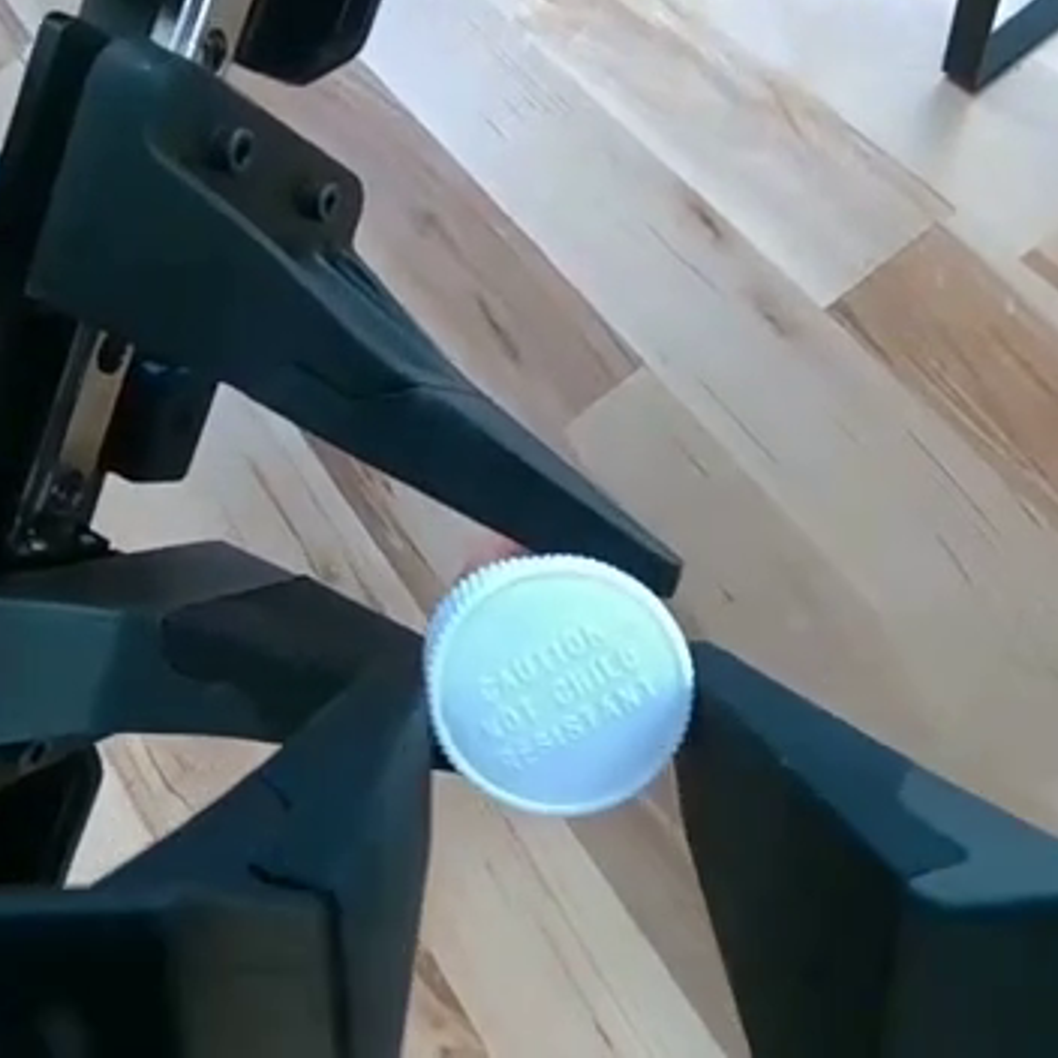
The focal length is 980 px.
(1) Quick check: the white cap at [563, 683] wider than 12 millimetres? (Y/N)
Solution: Y.
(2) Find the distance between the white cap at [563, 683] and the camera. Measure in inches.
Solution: 3.7
